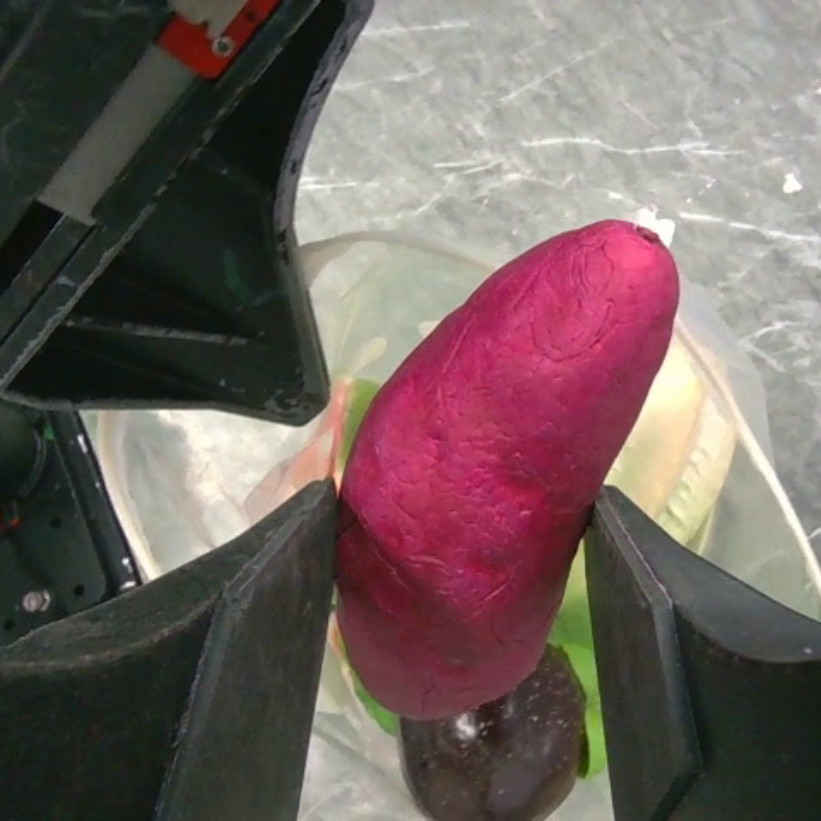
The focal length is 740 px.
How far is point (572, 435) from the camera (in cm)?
12.0
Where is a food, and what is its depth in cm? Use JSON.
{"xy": [495, 428], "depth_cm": 12.0}
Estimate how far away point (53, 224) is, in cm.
11.3
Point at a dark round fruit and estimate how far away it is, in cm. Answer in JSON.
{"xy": [490, 760], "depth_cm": 21.2}
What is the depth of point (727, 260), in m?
0.430
